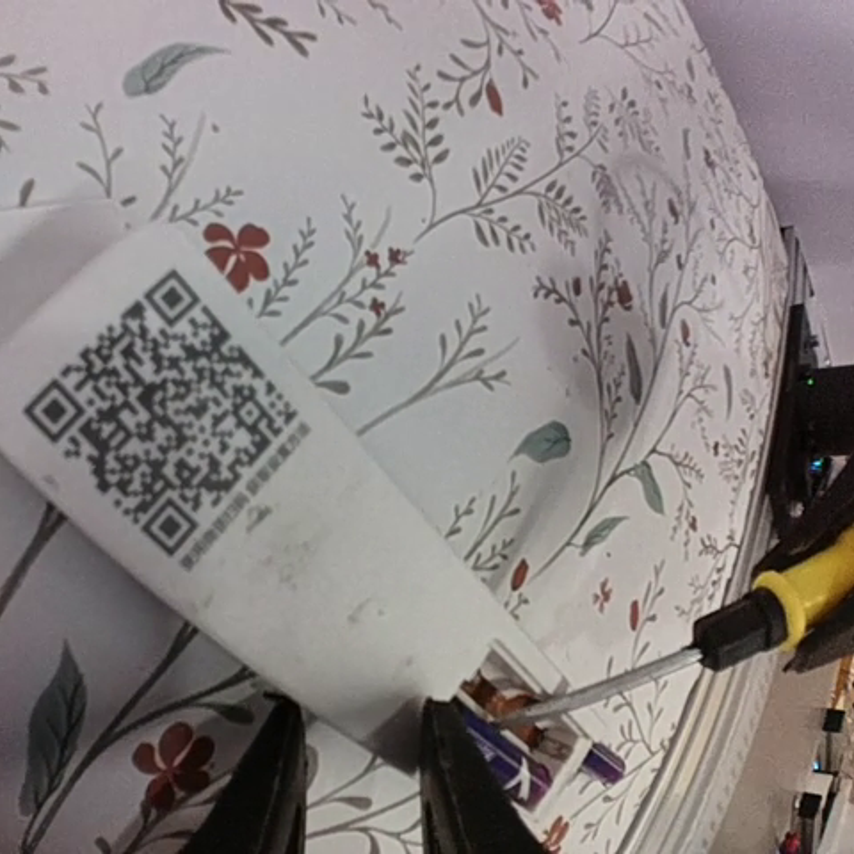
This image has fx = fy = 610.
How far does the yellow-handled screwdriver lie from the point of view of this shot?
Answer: Close to 4.0 in.
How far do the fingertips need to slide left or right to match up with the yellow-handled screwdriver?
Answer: That's 3.5 in right.
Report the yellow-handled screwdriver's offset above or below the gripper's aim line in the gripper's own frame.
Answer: Looks like 0.3 in up.
